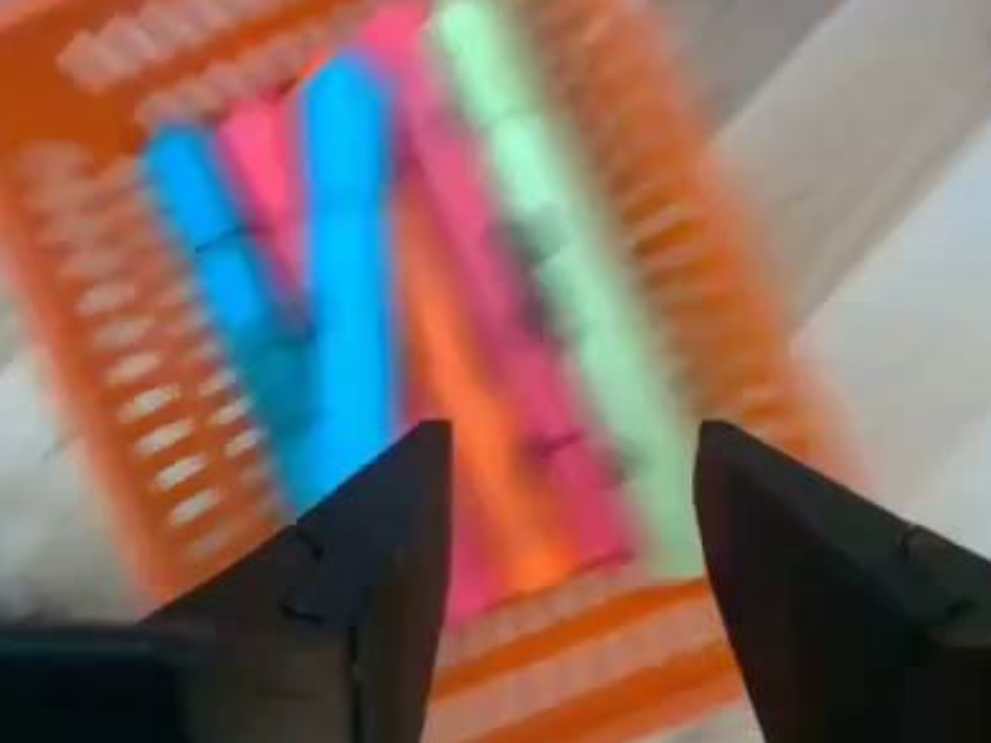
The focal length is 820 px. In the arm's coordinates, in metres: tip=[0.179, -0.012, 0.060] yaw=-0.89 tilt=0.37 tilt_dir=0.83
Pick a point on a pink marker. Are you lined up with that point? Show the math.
Pink marker: pixel (569, 452)
Going straight down, the gripper lands at: (574, 427)
Error right in the picture ≈ -0.002 m
Error up in the picture ≈ -0.005 m
Picture right, in the arm's axes = (cos(yaw), sin(yaw)) = (cos(-0.89), sin(-0.89)) = (0.629, -0.777)
Picture up, in the arm's axes = (-sin(yaw), cos(yaw)) = (0.777, 0.629)
Move = error right · picture right + error up · picture up = -0.002 · (0.629, -0.777) + (-0.005) · (0.777, 0.629) = (-0.005, -0.002) m
New position = tip + move = (0.179, -0.012) + (-0.005, -0.002) = (0.174, -0.014) m
Distance to move = √((-0.005)² + (-0.002)²) = 0.005 m
Lined up (within 0.02 m)? 0.005 < 0.02, so yes
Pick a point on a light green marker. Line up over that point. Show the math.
Light green marker: pixel (480, 41)
Going straight down, the gripper lands at: (574, 427)
Error right in the picture ≈ -0.017 m
Error up in the picture ≈ 0.068 m
Picture right, in the arm's axes = (cos(yaw), sin(yaw)) = (cos(-0.89), sin(-0.89)) = (0.629, -0.777)
Picture up, in the arm's axes = (-sin(yaw), cos(yaw)) = (0.777, 0.629)
Move = error right · picture right + error up · picture up = -0.017 · (0.629, -0.777) + 0.068 · (0.777, 0.629) = (0.042, 0.056) m
New position = tip + move = (0.179, -0.012) + (0.042, 0.056) = (0.221, 0.044) m
Distance to move = √(0.042² + 0.056²) = 0.070 m
Lined up already (within 0.02 m)? 0.070 ≥ 0.02, so no
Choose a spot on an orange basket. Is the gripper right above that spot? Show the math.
Orange basket: pixel (191, 21)
Going straight down, the gripper lands at: (574, 427)
Error right in the picture ≈ -0.074 m
Error up in the picture ≈ 0.078 m
Picture right, in the arm's axes = (cos(yaw), sin(yaw)) = (cos(-0.89), sin(-0.89)) = (0.629, -0.777)
Picture up, in the arm's axes = (-sin(yaw), cos(yaw)) = (0.777, 0.629)
Move = error right · picture right + error up · picture up = -0.074 · (0.629, -0.777) + 0.078 · (0.777, 0.629) = (0.014, 0.107) m
New position = tip + move = (0.179, -0.012) + (0.014, 0.107) = (0.193, 0.095) m
Distance to move = √(0.014² + 0.107²) = 0.108 m
Lined up (within 0.02 m)? 0.108 ≥ 0.02, so no
